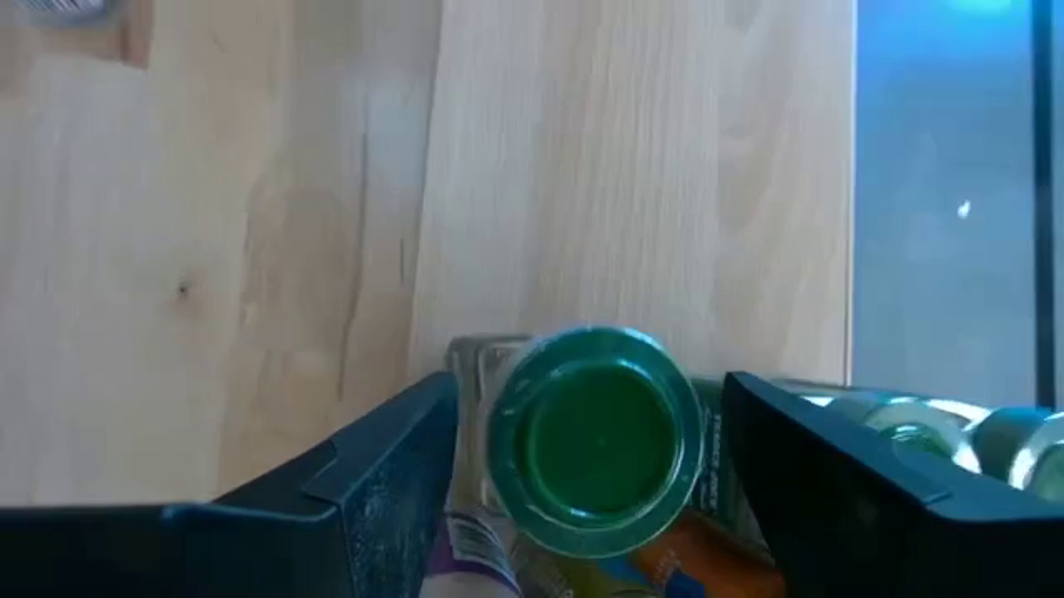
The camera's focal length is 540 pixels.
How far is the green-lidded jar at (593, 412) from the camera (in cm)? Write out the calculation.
Actual size: about 4.3 cm
Opposite edges: (593, 328), (593, 557)
Apparent size = 557 - 328 = 229 px
Distance = focal length * actual size / apparent size = 540 * 4.3 / 229 = 10.1 cm
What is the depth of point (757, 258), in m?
0.238
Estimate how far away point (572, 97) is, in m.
0.221
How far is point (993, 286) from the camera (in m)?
1.396
